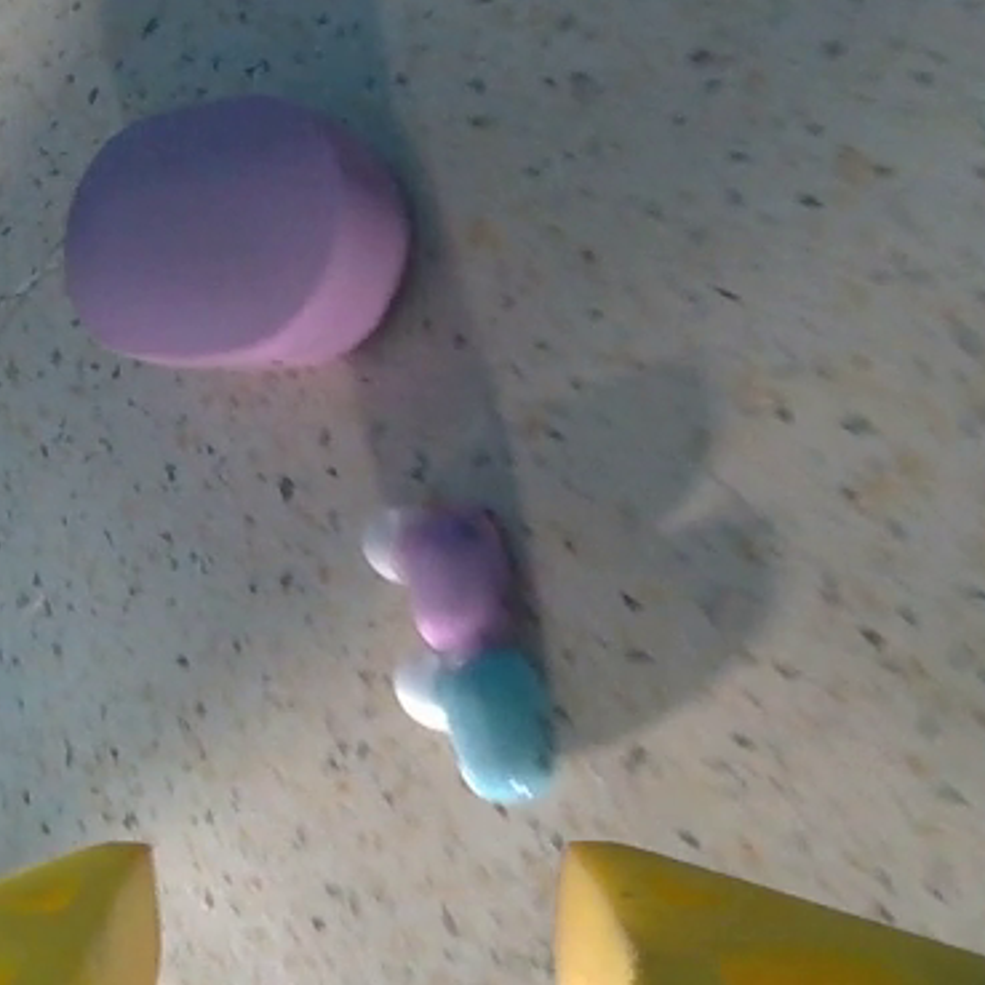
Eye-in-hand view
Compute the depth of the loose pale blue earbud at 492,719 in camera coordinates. 145 mm
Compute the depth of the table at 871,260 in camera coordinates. 130 mm
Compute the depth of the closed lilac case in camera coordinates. 156 mm
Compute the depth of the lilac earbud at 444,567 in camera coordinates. 150 mm
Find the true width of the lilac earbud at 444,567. 16 mm
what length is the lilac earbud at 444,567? 23 mm
